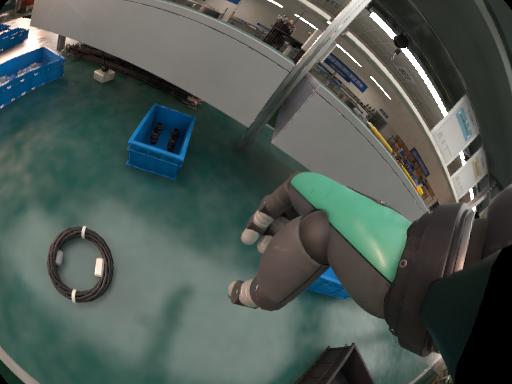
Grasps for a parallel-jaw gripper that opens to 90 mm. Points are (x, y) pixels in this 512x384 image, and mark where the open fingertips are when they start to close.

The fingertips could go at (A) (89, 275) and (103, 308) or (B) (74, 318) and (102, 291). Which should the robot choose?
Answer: A

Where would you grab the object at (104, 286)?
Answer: [[92, 250], [106, 235]]

